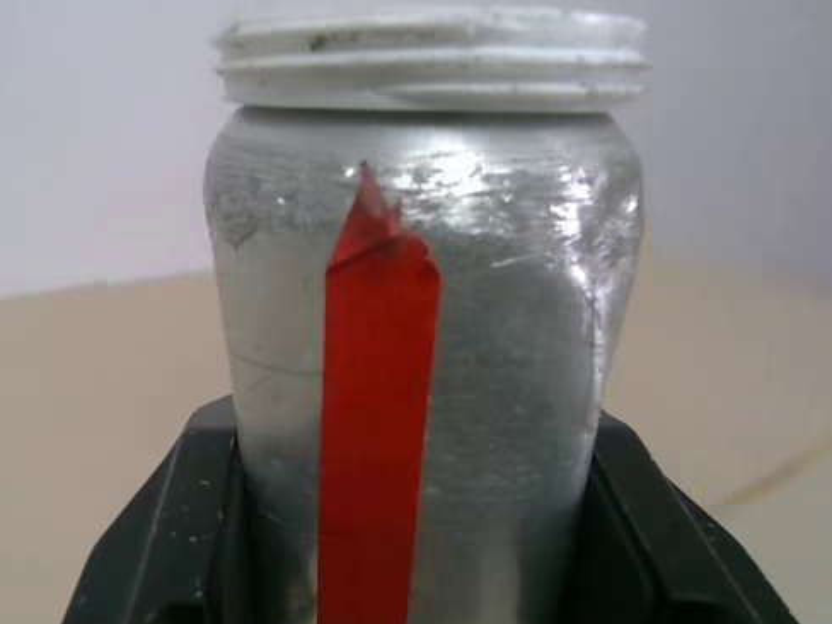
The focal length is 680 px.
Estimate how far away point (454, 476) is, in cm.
6.1
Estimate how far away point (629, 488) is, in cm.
6.8
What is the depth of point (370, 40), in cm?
5.6
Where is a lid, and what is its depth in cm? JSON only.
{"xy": [474, 60], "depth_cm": 5.5}
